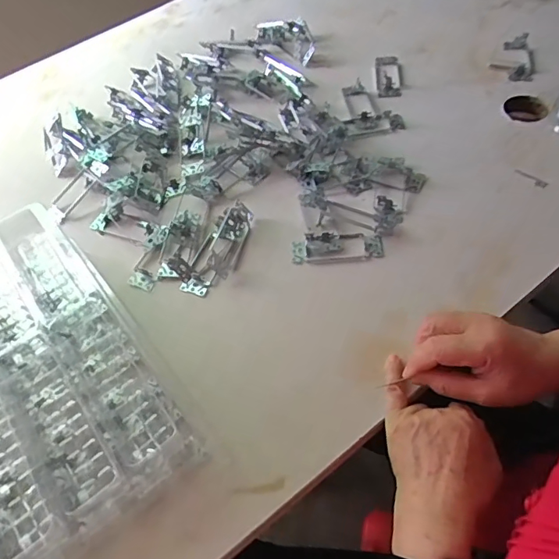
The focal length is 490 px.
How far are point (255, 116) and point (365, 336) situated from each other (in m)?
0.396

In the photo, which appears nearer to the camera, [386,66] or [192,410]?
[192,410]

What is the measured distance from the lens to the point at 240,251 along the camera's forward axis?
1.968 ft

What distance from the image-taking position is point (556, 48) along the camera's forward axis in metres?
0.701

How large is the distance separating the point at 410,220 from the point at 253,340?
0.232 meters

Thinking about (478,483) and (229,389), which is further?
(229,389)

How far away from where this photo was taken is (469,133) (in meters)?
0.656

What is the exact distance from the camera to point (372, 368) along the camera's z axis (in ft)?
1.609

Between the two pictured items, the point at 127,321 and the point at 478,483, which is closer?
the point at 478,483

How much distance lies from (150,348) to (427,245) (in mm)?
328

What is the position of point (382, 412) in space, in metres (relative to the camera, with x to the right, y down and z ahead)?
(0.095, 0.124, 0.454)

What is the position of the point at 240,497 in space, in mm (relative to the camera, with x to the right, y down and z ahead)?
(-35, 192, 430)

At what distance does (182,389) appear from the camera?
0.495 metres

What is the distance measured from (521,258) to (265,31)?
1.840ft

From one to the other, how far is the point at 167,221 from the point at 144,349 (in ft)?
0.616

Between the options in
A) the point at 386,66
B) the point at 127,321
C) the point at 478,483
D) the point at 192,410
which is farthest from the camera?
the point at 386,66

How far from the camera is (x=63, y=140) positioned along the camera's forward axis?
71.9cm

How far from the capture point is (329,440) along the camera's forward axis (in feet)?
1.484

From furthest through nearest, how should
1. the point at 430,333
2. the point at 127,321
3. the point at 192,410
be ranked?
the point at 127,321 → the point at 192,410 → the point at 430,333

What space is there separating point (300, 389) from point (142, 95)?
536 millimetres

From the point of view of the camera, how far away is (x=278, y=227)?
1.978 ft

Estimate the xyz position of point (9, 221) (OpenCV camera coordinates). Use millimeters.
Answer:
(-289, -62, 523)

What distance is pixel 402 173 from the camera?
0.615 meters
